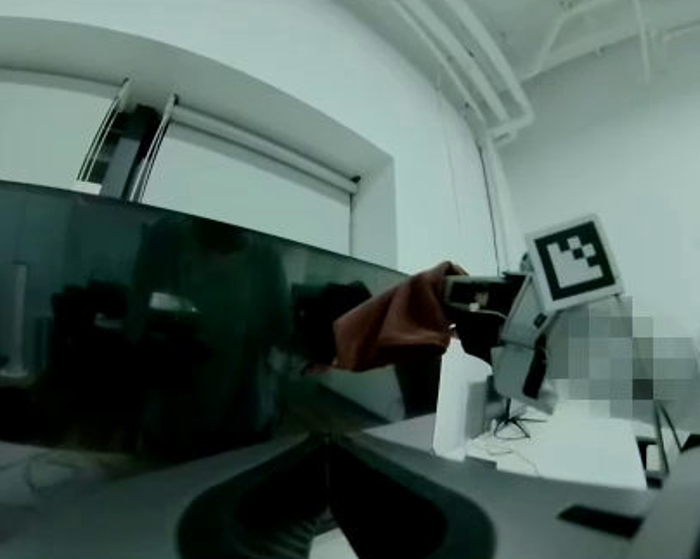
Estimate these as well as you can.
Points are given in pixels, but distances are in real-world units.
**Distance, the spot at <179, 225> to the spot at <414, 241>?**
81.0 cm

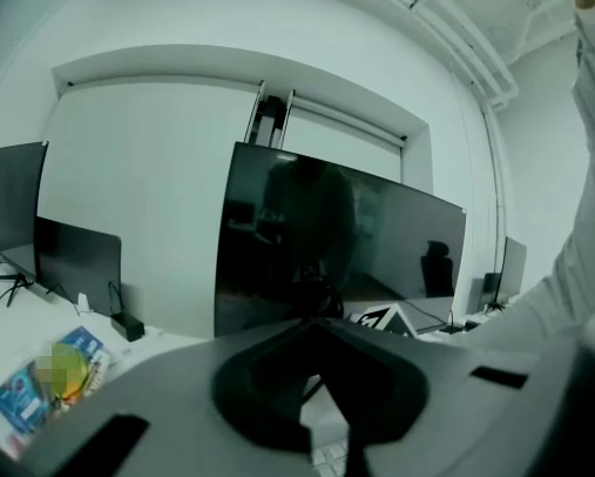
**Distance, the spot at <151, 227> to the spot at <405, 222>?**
80.9 cm

